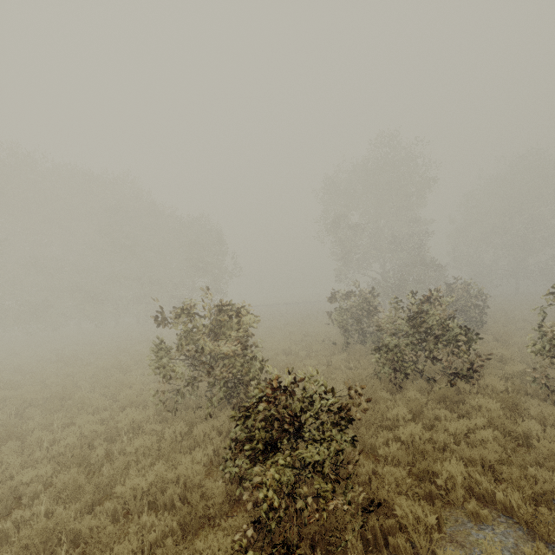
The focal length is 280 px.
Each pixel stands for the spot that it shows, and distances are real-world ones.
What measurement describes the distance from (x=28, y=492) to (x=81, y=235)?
93.8ft

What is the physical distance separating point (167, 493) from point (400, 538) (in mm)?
3856

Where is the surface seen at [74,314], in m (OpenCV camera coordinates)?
(-19.88, 3.60, 27.12)

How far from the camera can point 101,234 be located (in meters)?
25.8

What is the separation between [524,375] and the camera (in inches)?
367

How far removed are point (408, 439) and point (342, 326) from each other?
791cm

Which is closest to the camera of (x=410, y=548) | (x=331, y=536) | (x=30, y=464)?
(x=410, y=548)

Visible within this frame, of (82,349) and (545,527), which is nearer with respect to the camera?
(545,527)

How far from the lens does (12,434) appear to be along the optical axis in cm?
733

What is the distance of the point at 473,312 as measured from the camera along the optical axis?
52.1ft

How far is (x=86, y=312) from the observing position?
23.8 meters

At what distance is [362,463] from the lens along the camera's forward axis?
18.6 feet

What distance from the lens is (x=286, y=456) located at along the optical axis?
11.7 feet

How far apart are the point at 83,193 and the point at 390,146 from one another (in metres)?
29.6

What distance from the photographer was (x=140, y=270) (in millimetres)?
30172

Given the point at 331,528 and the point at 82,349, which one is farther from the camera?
the point at 82,349

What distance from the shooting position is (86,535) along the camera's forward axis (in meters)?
4.30

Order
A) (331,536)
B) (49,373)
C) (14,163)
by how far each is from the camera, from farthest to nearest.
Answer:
(14,163)
(49,373)
(331,536)

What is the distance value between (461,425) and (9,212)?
113 ft

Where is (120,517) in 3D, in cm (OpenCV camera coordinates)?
(-271, 413, 478)

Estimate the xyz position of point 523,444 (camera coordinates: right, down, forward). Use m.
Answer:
(5.53, 3.75, 6.24)

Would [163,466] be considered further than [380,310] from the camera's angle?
No
